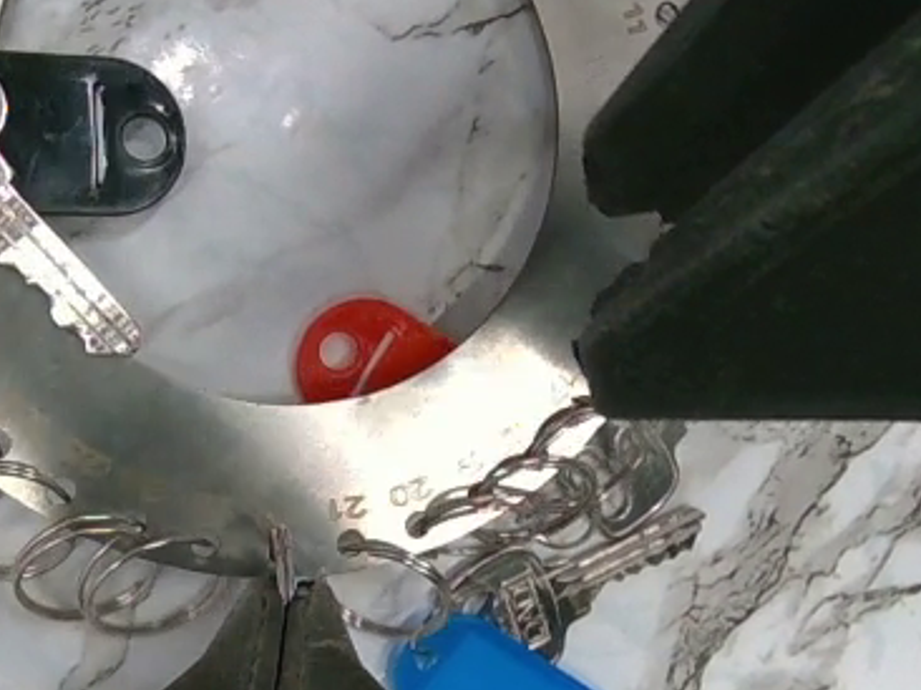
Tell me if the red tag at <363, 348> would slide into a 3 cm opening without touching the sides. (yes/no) yes
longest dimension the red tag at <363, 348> ~2.3 cm
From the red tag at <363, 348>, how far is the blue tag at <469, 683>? ~6.1 cm
